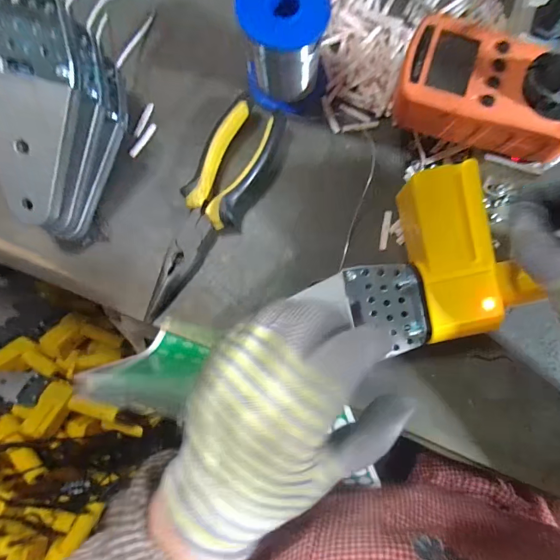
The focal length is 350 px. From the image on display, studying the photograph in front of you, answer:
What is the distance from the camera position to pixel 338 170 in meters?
0.292

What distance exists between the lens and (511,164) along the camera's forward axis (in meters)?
0.258

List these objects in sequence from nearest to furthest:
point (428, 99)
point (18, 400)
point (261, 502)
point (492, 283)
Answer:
point (261, 502)
point (492, 283)
point (428, 99)
point (18, 400)

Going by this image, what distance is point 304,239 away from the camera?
0.927ft

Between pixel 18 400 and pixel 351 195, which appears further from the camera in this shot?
pixel 18 400

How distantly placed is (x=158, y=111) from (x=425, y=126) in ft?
0.692

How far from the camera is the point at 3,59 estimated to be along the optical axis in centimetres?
23.4

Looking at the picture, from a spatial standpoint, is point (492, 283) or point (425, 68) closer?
point (492, 283)

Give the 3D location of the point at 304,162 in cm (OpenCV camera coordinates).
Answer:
(2.2, -9.4, 29.6)

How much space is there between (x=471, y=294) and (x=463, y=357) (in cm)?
6.8

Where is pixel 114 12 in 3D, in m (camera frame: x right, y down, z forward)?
(-0.137, -0.222, 0.333)

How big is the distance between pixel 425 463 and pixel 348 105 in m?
0.344

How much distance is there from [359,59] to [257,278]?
0.201 meters

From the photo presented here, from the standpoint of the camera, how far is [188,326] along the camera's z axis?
270 mm

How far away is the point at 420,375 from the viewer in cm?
25.1

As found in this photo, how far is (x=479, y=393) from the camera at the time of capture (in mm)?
248

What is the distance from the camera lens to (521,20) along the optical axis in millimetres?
284

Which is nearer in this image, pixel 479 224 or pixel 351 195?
pixel 479 224

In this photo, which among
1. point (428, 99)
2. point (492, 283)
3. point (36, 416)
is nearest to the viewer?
point (492, 283)

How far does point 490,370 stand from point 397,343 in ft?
0.280

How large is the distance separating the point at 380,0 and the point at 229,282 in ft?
0.910

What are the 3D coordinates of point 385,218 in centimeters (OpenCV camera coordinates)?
(8.7, -4.8, 28.3)

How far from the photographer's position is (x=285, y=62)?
11.14 inches
